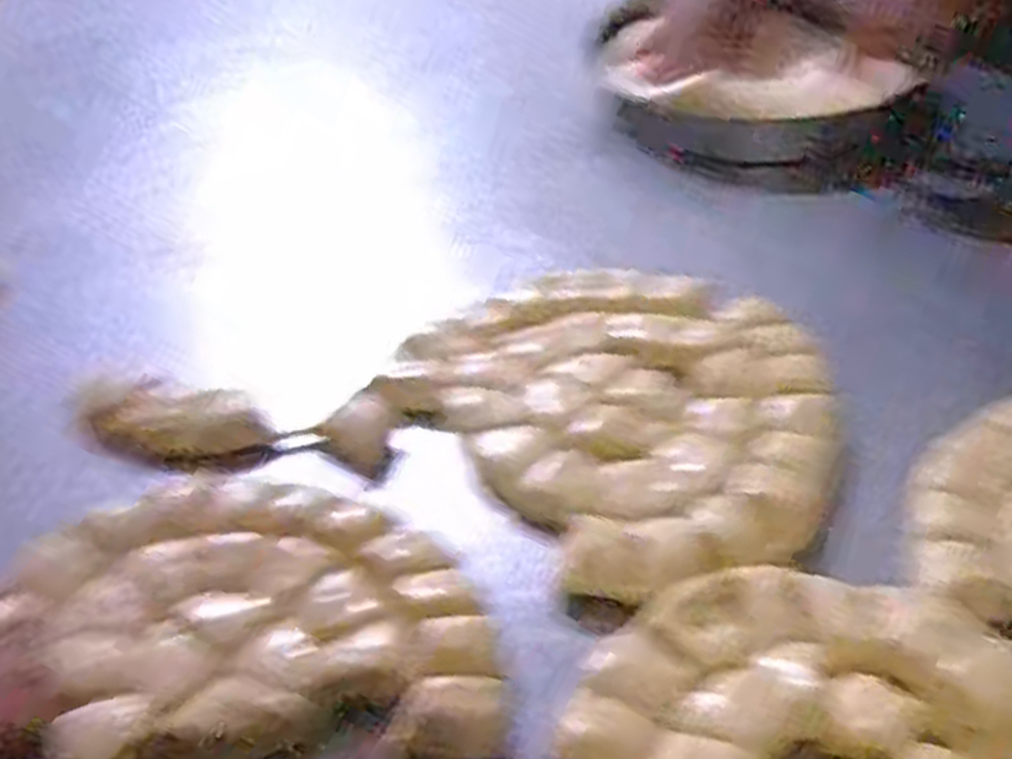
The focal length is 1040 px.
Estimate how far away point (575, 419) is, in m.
0.67
